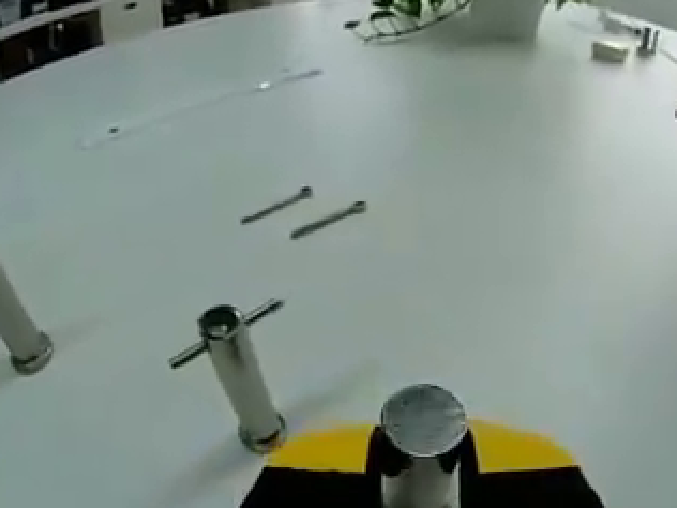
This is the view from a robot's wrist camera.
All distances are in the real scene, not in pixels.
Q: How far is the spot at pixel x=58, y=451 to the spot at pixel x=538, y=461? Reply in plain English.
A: Close to 7.1 in.
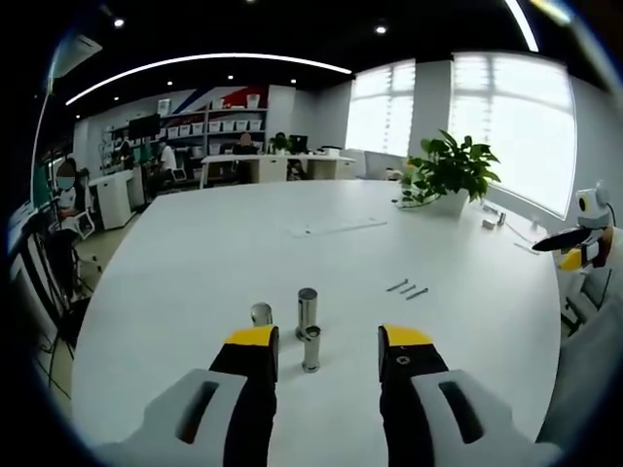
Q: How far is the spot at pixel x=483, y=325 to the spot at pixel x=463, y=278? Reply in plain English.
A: Close to 5.3 in.
